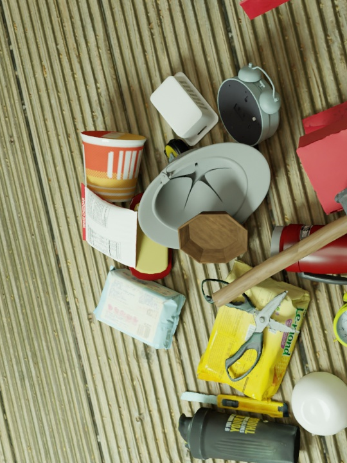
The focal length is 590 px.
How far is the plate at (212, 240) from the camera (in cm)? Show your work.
Opposite edges: (178, 237), (248, 237)
Physical size across the line of sight ≈ 12.6 cm
Apparent size = 248 - 178 = 70 px
Distance from the camera = focal length * physical size / apparent size = 590 * 12.6 / 70 = 106.2 cm
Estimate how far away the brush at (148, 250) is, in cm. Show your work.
Opposite edges: (142, 193), (142, 279)
Physical size across the line of sight ≈ 16.7 cm
Apparent size = 279 - 193 = 86 px
Distance from the camera = focal length * physical size / apparent size = 590 * 16.7 / 86 = 114.6 cm
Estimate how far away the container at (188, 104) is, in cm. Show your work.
Opposite edges: (162, 82), (205, 135)
Physical size across the line of sight ≈ 12.9 cm
Apparent size = sqrt((205 - 162)^2 + (135 - 82)^2) = 68 px
Distance from the camera = focal length * physical size / apparent size = 590 * 12.9 / 68 = 111.9 cm
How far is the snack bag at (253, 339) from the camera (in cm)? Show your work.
Opposite edges: (274, 279), (234, 389)
Physical size across the line of sight ≈ 21.4 cm
Apparent size = sqrt((274 - 234)^2 + (389 - 279)^2) = 117 px
Distance from the camera = focal length * physical size / apparent size = 590 * 21.4 / 117 = 107.9 cm
